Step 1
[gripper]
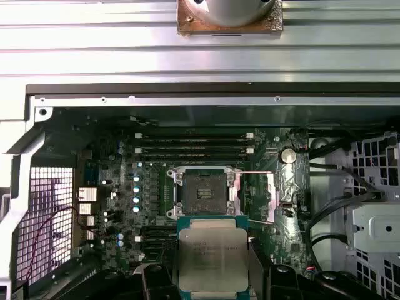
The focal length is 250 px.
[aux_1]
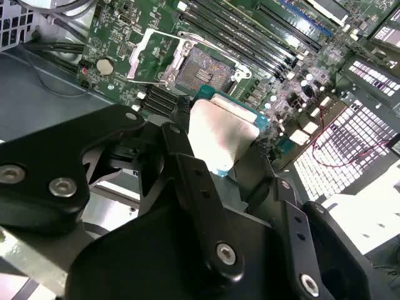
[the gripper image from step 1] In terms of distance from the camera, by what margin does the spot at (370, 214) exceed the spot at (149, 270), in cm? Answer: 14.4
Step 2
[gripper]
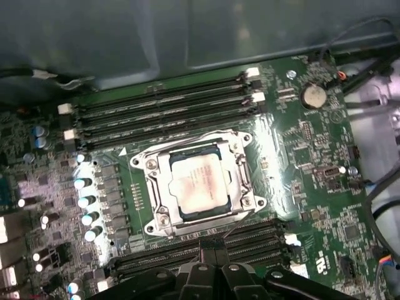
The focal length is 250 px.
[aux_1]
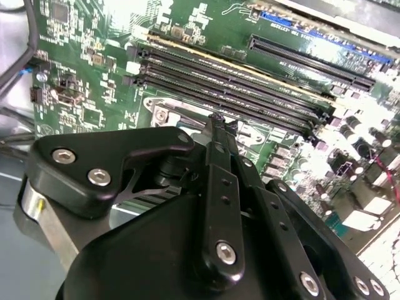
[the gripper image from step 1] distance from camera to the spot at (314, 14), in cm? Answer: 36.8
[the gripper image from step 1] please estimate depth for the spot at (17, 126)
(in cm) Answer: 19.7
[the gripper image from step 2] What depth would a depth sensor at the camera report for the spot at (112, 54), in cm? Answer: 15.7
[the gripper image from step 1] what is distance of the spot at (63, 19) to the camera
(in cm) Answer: 37.3
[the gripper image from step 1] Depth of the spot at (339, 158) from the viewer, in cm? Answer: 35.4
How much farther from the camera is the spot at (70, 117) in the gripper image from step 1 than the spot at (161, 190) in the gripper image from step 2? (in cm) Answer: 4.6
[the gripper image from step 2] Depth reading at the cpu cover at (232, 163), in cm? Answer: 20.3
